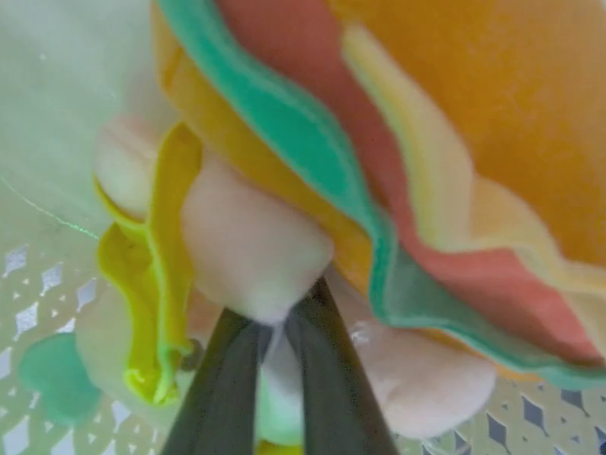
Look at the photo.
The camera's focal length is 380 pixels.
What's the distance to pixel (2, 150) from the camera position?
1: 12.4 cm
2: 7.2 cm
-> 1: 12.4 cm
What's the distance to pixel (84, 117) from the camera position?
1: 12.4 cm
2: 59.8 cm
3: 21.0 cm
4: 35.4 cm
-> 1: 12.4 cm
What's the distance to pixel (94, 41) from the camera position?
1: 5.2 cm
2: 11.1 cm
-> 2: 11.1 cm
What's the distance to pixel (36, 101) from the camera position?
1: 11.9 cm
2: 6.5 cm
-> 1: 11.9 cm
